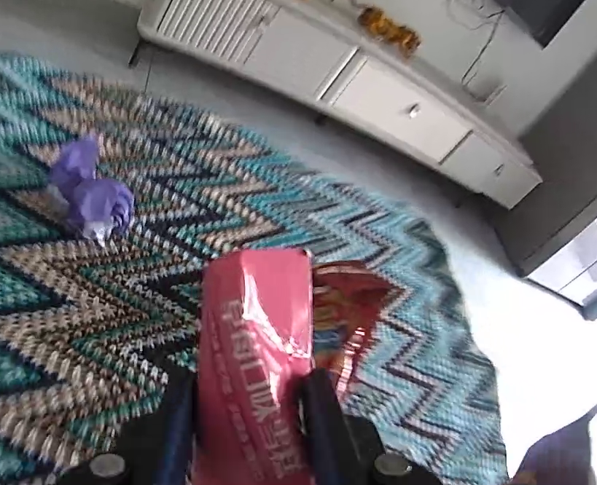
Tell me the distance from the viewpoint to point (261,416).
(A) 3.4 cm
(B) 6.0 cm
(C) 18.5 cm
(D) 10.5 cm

D

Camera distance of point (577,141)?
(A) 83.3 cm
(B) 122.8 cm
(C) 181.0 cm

C

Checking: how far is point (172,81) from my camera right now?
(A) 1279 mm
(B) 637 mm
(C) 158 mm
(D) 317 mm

A

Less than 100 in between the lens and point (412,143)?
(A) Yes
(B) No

A

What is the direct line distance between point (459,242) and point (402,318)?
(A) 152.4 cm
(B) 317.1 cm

A

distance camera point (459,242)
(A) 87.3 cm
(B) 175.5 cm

B

